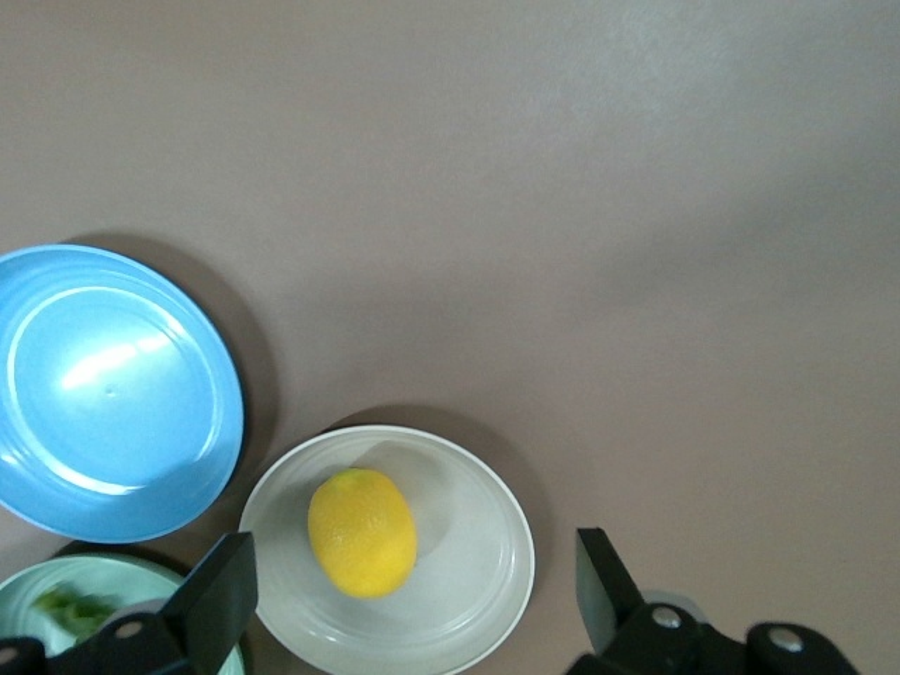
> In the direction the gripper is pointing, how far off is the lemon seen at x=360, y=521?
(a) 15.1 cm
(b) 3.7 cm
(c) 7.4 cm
(a) 15.1 cm
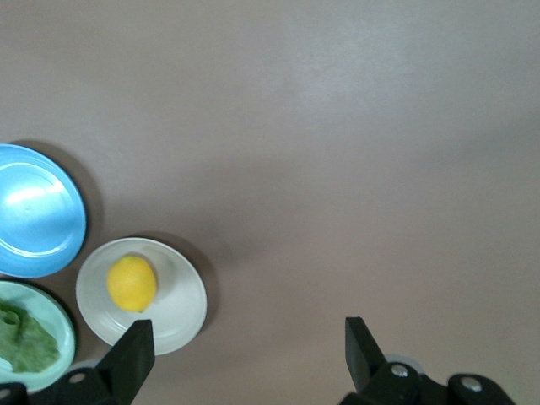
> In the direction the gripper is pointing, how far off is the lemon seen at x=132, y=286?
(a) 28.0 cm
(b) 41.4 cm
(a) 28.0 cm
